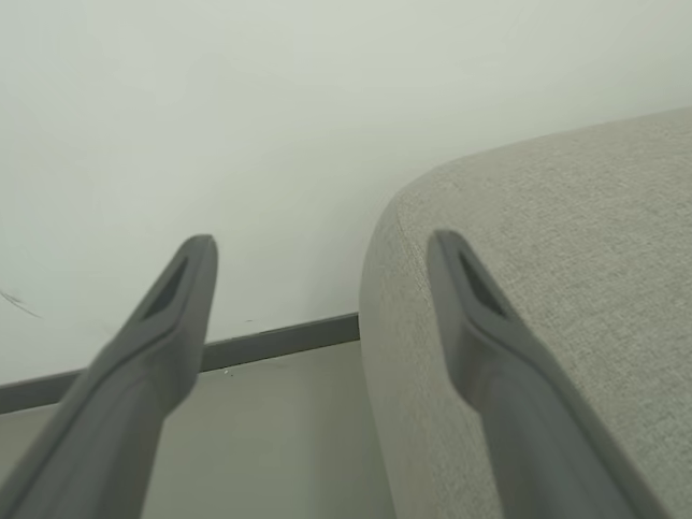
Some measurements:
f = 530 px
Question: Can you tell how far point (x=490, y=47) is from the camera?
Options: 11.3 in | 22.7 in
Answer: 22.7 in

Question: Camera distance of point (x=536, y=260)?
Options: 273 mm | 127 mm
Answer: 273 mm

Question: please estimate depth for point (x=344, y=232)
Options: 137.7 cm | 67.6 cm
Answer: 67.6 cm

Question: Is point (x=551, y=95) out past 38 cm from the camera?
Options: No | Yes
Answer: Yes

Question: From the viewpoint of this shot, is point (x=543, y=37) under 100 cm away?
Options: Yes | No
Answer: Yes

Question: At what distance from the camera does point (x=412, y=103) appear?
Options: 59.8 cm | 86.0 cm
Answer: 59.8 cm

